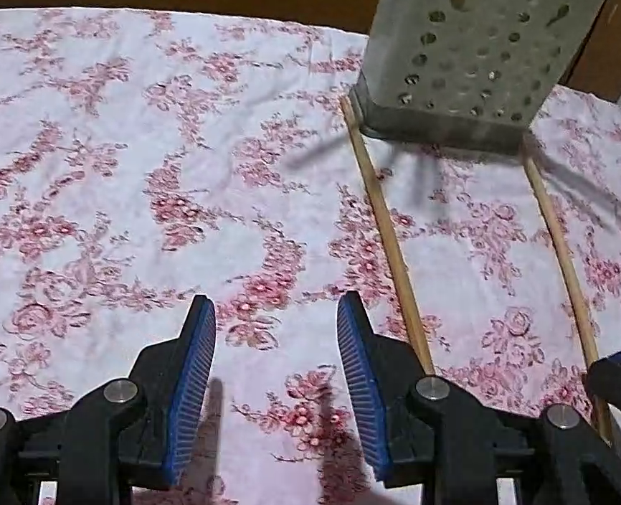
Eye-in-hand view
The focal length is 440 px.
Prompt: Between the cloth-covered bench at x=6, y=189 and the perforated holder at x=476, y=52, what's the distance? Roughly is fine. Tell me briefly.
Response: Looks like 27 cm.

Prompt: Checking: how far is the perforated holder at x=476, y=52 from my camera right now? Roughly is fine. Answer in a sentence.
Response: Its depth is about 23 cm.

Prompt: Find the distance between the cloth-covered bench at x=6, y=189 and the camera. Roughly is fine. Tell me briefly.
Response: 18 cm or so.

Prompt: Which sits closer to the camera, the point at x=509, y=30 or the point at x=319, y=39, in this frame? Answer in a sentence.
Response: The point at x=509, y=30 is in front.

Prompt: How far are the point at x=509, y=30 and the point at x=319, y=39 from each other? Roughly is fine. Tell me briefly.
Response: About 17 cm.

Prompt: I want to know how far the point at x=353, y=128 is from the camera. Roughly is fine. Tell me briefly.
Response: Maybe 27 cm.

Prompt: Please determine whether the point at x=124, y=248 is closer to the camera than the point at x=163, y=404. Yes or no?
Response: No

